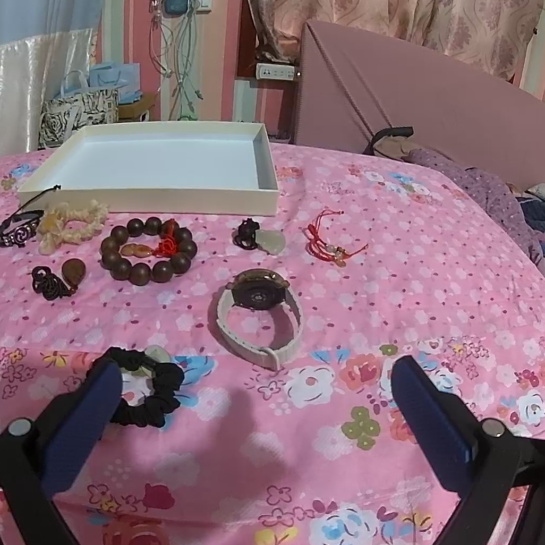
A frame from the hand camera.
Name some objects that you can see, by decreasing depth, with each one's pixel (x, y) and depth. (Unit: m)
black white patterned bag: [73, 109], 0.737 m
white rectangular tray: [184, 167], 0.454 m
red string bracelet: [316, 246], 0.333 m
brown wooden bead bracelet: [177, 245], 0.308 m
red string bracelet: [167, 246], 0.307 m
cream scrunchie: [52, 231], 0.292 m
white strap watch: [257, 289], 0.255 m
black scrunchie: [168, 377], 0.196 m

